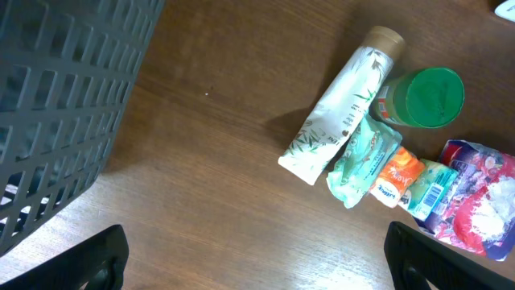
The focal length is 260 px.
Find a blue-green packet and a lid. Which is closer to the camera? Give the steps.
Blue-green packet: pixel (374, 142), depth: about 32.9 cm
Lid: pixel (435, 96), depth: about 28.0 cm
Depths: 28.0 < 32.9
Closer: lid
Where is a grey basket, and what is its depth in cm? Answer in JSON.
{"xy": [74, 41], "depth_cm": 17.1}
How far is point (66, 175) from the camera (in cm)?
24.0
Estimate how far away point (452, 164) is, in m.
0.348
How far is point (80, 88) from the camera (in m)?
0.202
